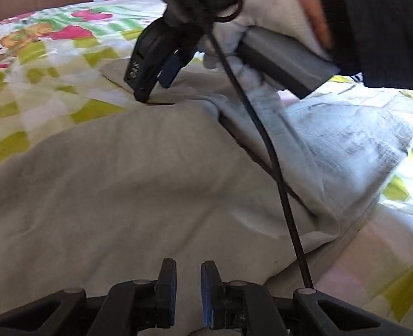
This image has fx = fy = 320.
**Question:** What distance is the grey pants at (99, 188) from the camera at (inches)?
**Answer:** Roughly 8.7 in from the viewpoint.

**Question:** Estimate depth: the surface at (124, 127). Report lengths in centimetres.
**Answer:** Its depth is about 25.3 cm.

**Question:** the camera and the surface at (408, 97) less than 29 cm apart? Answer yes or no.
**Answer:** no

